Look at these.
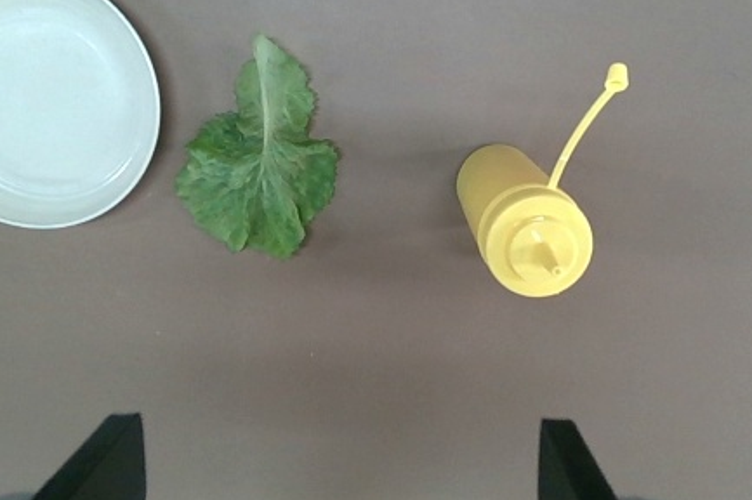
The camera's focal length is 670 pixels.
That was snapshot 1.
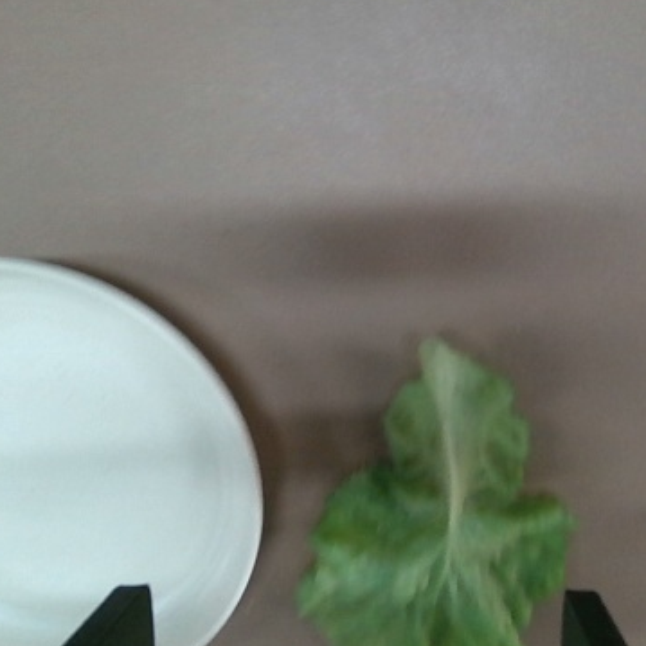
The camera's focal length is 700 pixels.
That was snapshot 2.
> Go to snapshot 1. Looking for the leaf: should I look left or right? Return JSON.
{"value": "left"}
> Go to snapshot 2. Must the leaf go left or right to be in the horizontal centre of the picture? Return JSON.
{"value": "left"}
